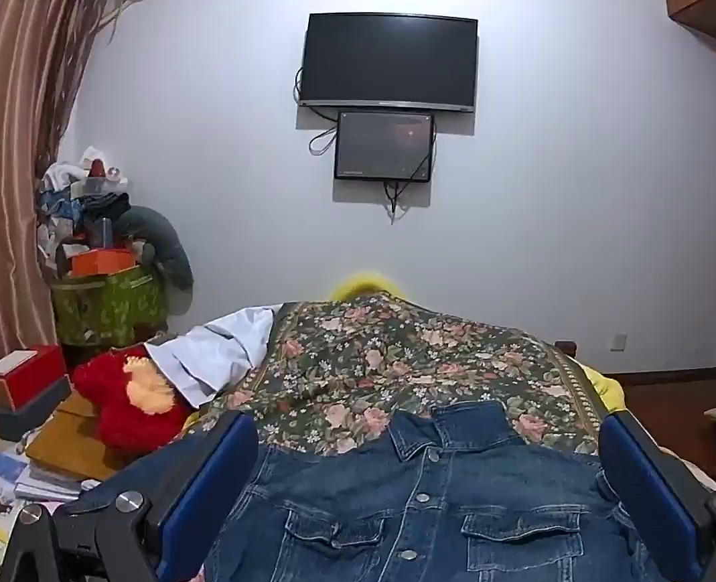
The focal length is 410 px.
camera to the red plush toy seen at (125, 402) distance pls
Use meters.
about 0.66m
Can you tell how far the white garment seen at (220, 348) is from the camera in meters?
about 0.91m
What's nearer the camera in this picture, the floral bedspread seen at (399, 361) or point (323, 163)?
the floral bedspread seen at (399, 361)
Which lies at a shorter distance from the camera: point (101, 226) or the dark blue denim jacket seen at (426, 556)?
the dark blue denim jacket seen at (426, 556)
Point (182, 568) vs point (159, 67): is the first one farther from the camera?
no
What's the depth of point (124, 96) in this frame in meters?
about 1.72m
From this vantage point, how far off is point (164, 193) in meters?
about 1.82m
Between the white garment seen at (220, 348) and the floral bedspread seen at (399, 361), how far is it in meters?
about 0.42m
